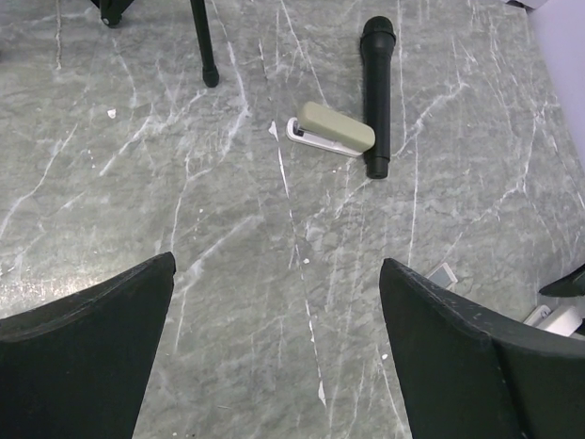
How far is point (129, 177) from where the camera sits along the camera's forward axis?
14.42 inches

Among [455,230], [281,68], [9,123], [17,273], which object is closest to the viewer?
[17,273]

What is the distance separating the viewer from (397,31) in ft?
1.892

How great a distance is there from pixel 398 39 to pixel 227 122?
331mm

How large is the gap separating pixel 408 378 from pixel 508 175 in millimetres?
579

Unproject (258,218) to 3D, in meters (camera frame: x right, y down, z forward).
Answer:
(-0.038, -0.001, 0.407)

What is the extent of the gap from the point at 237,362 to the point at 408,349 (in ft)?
0.922

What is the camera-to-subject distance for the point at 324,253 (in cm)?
42.6

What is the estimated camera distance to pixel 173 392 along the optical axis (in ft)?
1.088

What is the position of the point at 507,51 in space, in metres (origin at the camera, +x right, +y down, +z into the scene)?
(0.400, -0.313, 0.681)

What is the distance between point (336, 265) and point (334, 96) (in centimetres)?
22.7

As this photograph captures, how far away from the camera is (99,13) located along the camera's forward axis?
400 millimetres

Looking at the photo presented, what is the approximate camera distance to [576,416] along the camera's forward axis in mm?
51

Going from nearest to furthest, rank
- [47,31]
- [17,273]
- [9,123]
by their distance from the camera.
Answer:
[17,273] → [9,123] → [47,31]

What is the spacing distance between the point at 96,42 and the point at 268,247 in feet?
0.942

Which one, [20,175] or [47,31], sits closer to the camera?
[20,175]

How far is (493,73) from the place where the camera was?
0.644 metres

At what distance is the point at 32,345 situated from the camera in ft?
0.224

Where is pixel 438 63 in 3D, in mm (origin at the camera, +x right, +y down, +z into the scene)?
(238, -253, 595)

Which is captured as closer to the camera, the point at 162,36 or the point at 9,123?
the point at 9,123

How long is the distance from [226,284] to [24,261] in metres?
0.178

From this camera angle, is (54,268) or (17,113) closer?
(54,268)

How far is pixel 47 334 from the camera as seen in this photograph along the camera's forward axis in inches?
2.85
